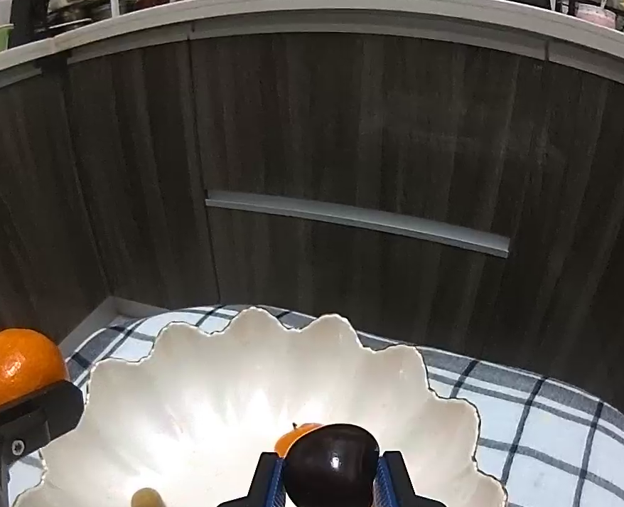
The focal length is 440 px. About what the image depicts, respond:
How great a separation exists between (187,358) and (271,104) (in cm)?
53.8

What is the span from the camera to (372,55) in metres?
0.632

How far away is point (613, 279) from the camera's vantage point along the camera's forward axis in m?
0.633

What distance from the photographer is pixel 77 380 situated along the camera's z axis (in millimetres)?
351

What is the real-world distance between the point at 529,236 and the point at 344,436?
0.671 m

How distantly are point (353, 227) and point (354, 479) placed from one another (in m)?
0.703

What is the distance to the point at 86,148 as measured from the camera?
3.035 ft

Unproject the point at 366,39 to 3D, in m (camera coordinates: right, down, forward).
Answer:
(0.078, -0.337, 0.622)

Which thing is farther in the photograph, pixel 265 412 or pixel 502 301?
pixel 502 301

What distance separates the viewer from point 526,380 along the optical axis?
34.4cm

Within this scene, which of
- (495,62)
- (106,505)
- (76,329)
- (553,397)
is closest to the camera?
(106,505)

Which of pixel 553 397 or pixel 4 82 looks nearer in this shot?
pixel 553 397

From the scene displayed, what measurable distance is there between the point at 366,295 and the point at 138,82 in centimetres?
63.1

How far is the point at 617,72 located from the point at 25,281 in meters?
1.203

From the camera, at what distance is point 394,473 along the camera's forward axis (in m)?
0.096

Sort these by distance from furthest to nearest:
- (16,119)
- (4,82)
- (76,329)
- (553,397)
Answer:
(76,329) > (16,119) > (4,82) > (553,397)

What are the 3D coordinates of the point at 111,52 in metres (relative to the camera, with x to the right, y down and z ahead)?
(-0.408, -0.435, 0.776)

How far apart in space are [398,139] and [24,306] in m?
0.877

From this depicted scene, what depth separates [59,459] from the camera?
0.226m

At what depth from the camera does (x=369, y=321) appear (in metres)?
0.881

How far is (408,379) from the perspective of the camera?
0.286 m

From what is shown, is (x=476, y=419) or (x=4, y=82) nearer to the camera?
(x=476, y=419)

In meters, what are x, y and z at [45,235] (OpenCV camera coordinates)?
(-0.630, -0.075, 0.909)
